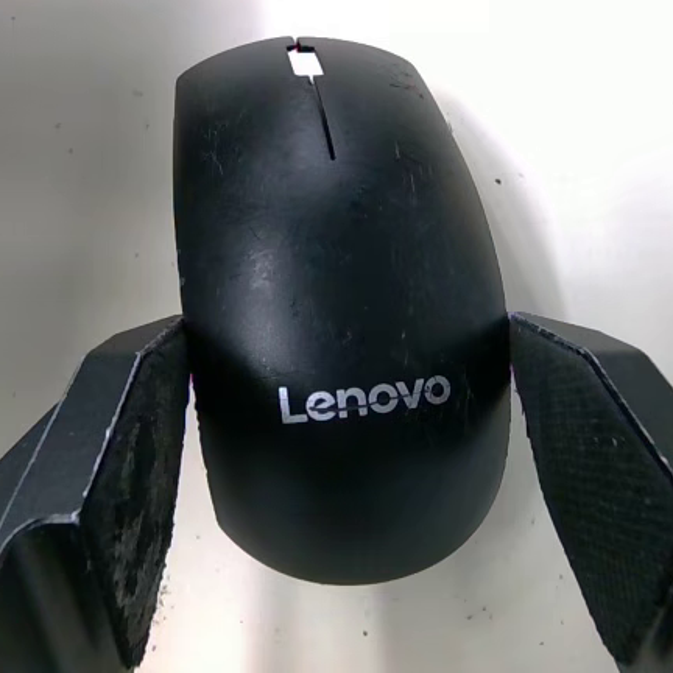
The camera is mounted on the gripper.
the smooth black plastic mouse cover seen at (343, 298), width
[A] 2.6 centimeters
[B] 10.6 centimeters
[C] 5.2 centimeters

[C]

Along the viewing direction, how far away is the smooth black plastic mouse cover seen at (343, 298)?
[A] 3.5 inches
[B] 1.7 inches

[A]

